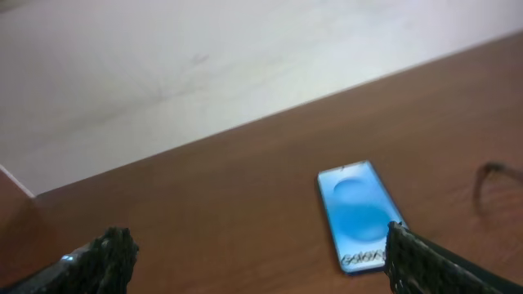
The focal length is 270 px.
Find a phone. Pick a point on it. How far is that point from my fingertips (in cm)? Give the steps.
Where the fingertips would meet: pixel (259, 241), depth ≈ 9.5 cm
Phone: pixel (360, 207), depth ≈ 30.8 cm
Forward = object depth - fingertip depth = 30.8 - 9.5 = 21.3 cm
Right of the fingertips ≈ 11.6 cm
Down from the fingertips ≈ 3.7 cm
Straight-line distance = sqrt(forward^2 + right^2 + down^2) = sqrt(21.3^2 + 11.6^2 + 3.7^2) = 24.5 cm
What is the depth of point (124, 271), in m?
0.089
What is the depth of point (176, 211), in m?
0.417
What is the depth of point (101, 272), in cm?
7.7
